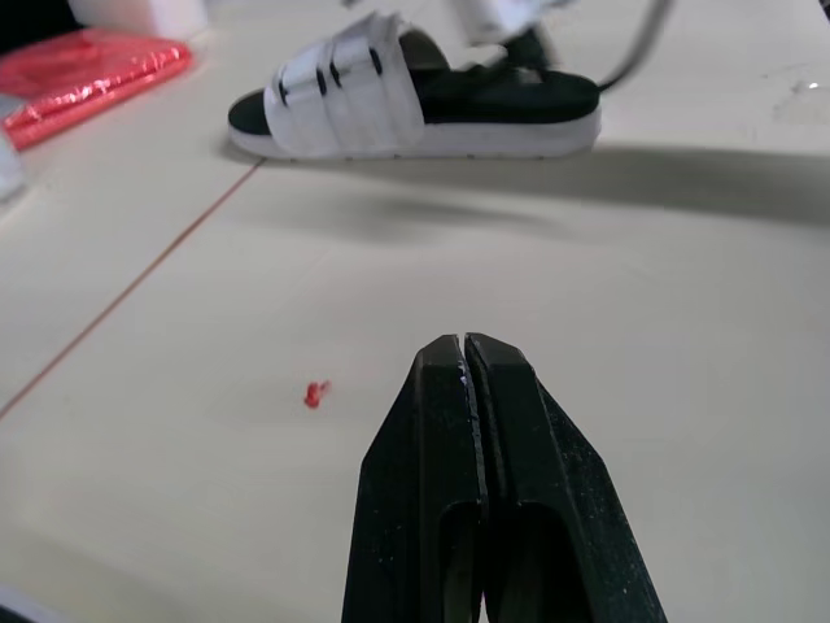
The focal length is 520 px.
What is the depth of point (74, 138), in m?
0.403
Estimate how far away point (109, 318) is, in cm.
23.7
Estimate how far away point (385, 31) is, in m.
0.281
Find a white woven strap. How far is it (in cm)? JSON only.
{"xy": [344, 97], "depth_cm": 29.3}
